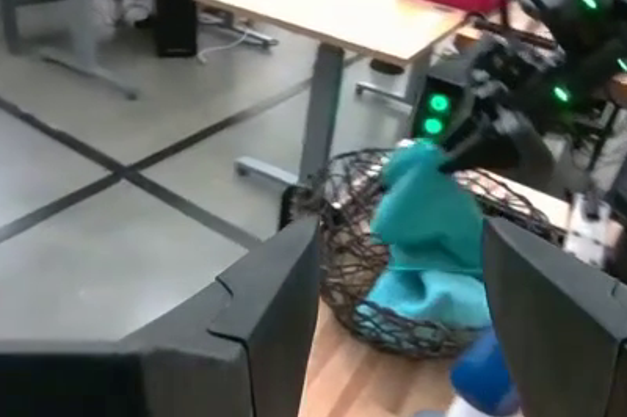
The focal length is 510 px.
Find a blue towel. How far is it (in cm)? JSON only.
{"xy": [428, 215], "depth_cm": 54.7}
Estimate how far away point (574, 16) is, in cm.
42.0
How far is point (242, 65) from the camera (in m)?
3.497
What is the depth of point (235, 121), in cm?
281.1
